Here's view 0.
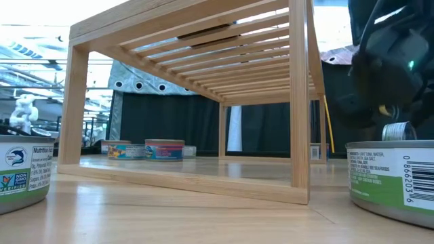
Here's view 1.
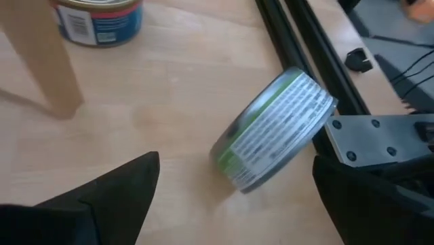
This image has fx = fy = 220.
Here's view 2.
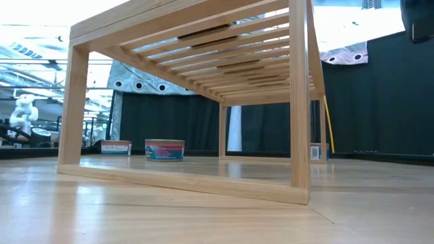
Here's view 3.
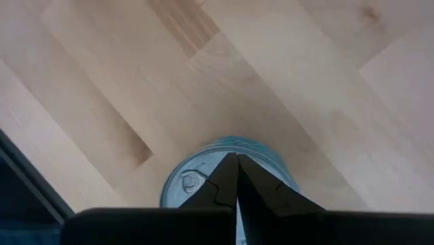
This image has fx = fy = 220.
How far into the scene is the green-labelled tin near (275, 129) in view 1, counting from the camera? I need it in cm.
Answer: 11 centimeters.
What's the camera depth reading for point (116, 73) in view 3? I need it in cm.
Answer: 16 centimeters.
